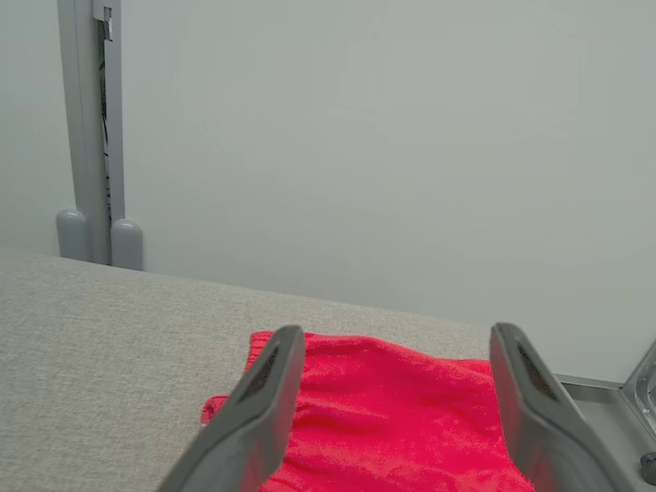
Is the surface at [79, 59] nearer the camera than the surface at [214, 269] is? yes
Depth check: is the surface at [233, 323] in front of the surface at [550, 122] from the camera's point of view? yes
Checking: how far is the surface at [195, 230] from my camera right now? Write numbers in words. seven hundred six millimetres
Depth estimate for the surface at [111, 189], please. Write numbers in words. six hundred eighty-four millimetres
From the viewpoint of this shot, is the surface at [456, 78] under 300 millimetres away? no
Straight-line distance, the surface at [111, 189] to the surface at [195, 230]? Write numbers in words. one hundred eighteen millimetres
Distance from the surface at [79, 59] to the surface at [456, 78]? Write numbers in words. four hundred fifty-eight millimetres
